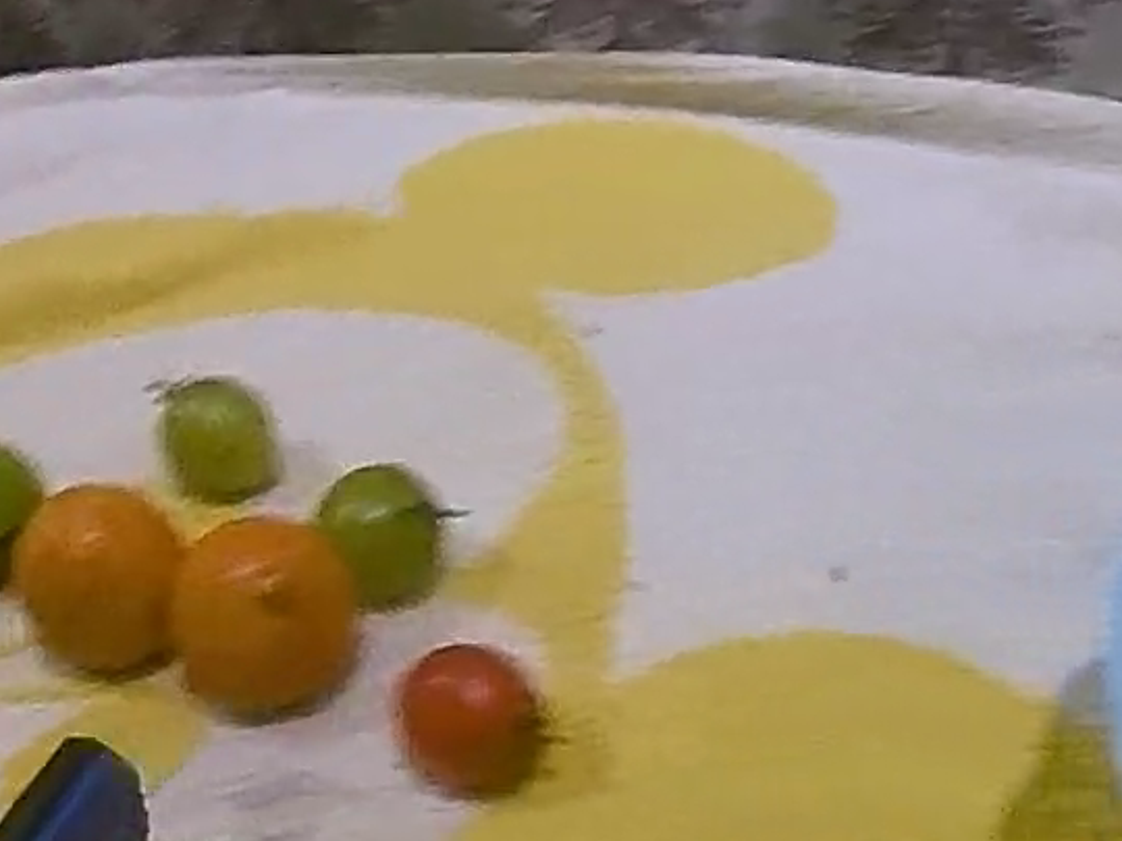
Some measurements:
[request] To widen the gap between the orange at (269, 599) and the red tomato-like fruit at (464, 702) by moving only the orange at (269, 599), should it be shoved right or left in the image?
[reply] Left.
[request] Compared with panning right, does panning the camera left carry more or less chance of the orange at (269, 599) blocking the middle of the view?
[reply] More.
